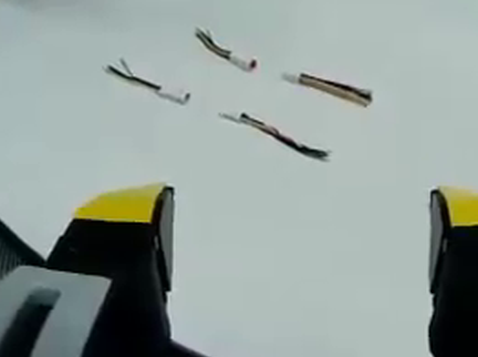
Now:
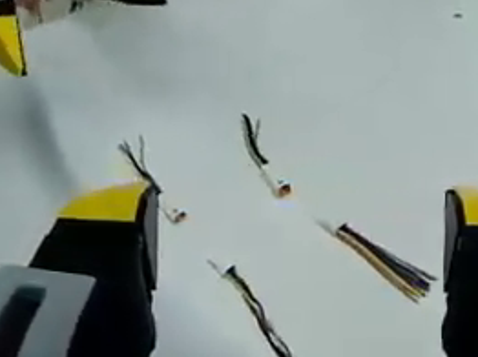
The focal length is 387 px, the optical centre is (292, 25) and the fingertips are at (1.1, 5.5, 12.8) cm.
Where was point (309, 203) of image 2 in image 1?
[271, 69]
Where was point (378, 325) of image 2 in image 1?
[353, 122]
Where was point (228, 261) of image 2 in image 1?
[238, 111]
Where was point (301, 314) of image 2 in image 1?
[302, 127]
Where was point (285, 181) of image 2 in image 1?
[252, 57]
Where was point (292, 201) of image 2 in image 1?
[258, 71]
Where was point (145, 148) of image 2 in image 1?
[128, 65]
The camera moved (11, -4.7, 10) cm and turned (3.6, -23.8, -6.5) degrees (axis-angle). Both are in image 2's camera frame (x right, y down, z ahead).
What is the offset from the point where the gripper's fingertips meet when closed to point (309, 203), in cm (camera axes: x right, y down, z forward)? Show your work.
In image 1: (271, 69)
Lens distortion: noticeable, but triangulation still works here
Without the rotation = (271, 69) rotated by (-3.6, 23.8, 6.5) degrees = (432, 105)
Disparity in x = 432 - 309 = 123 px
Pixels from centre = 432 - 292 = 140 px
Depth = (focal length * move right - pixels from centre * move ahead) / disparity = (387 * 11 - 140 * 10) / 123 = (4257 - 1400) / 123 = 2857 / 123 = 23.2 cm
Right of the camera ≈ 1.1 cm
Down from the camera ≈ 11.6 cm
From the fingertips = (right, down, depth) - fingertips = (1.1, 11.6, 23.2) - (1.1, 5.5, 12.8) = (0.0, 6.1, 10.4) cm
Between the fingers? no
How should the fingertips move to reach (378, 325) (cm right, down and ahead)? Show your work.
In image 1: (353, 122)
Lens distortion: too large to triangulate
Depth ≈ 14.9 cm
Right of the camera ≈ 4.4 cm
Down from the camera ≈ 15.2 cm
From the fingertips = (right, down, depth) - fingertips = (4.4, 15.2, 14.9) - (1.1, 5.5, 12.8) = (3.3, 9.7, 2.1) cm
Between the fingers? no
